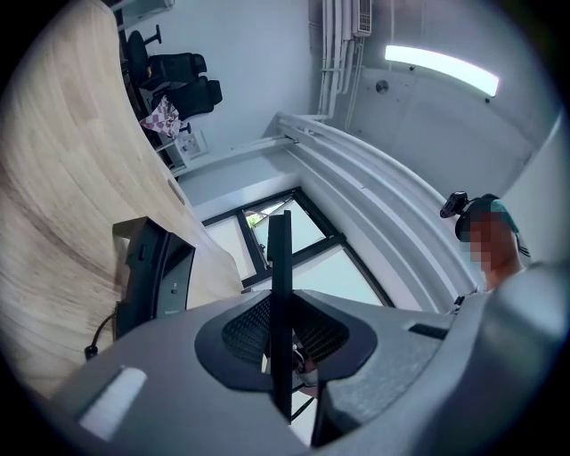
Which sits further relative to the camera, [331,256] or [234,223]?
[234,223]

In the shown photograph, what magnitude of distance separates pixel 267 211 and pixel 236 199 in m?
0.50

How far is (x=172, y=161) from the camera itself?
1706 mm

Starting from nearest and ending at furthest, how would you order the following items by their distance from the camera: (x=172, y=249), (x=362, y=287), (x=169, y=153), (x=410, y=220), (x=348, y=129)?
1. (x=172, y=249)
2. (x=410, y=220)
3. (x=362, y=287)
4. (x=169, y=153)
5. (x=348, y=129)

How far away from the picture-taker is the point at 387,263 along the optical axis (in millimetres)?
929

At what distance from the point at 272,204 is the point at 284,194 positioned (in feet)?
0.71

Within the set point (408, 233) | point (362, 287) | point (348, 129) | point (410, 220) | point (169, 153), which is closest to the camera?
point (410, 220)

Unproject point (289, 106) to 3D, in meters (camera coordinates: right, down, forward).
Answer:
(0.081, -2.105, 1.920)

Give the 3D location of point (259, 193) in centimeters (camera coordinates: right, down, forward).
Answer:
(-31.2, -40.1, 165.4)

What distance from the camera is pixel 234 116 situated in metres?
1.70

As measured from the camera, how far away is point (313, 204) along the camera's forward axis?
66.22 inches

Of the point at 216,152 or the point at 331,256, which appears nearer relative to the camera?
the point at 331,256

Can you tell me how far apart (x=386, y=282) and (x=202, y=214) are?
2085mm

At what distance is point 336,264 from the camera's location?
4.207 ft

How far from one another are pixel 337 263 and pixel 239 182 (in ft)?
4.85

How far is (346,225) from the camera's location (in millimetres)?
1288

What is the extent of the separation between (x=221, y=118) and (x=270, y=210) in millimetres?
1651

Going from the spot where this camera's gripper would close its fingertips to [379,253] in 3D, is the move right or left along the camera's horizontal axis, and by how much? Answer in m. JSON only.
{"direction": "right", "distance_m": 0.796}

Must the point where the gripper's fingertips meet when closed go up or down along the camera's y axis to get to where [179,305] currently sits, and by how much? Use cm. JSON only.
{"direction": "down", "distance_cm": 7.6}

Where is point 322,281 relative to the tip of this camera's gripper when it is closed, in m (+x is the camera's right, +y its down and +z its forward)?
(0.358, 0.485, 1.091)

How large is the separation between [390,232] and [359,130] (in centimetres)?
205.1

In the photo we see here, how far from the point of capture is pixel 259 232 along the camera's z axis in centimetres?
187.4

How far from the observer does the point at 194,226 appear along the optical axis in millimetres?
504

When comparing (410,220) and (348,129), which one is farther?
(348,129)

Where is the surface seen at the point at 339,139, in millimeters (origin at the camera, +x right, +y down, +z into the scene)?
(545, -851, 1142)

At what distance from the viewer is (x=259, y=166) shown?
71.98 inches

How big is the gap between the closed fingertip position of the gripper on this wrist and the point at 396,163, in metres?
1.17
